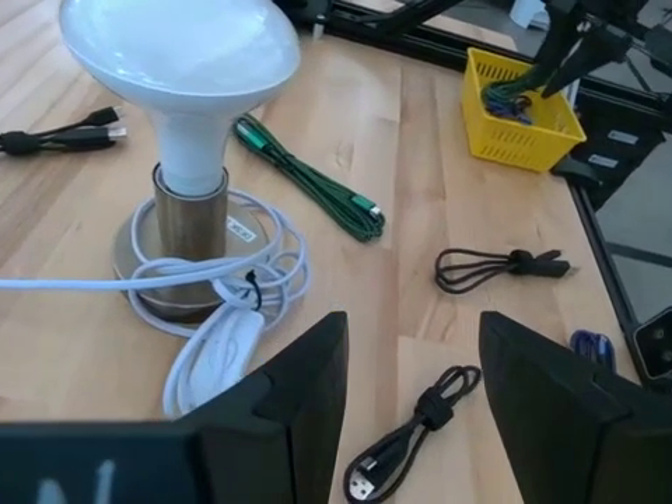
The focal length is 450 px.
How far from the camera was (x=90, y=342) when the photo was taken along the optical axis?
272mm

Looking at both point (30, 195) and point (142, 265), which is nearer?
point (142, 265)

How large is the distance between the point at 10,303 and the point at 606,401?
12.41 inches

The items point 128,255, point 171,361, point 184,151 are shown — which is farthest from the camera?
point 128,255

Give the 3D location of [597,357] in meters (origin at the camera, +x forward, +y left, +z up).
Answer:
(0.315, -0.192, -0.078)

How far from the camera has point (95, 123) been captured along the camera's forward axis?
0.379m

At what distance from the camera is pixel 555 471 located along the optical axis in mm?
69

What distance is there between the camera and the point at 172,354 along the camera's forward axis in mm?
276

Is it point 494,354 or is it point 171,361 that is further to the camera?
point 171,361

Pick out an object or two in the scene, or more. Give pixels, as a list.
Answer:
- black bundled cable (415, 420)

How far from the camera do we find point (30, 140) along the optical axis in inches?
13.83

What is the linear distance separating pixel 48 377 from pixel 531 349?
26.3 cm

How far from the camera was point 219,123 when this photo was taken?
213 millimetres

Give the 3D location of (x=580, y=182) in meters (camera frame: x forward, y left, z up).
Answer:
(0.494, -0.279, 0.079)

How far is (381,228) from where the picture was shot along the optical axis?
37.1 centimetres

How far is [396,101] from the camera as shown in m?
0.522

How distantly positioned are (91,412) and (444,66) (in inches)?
22.26

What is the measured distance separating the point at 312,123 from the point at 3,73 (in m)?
0.267
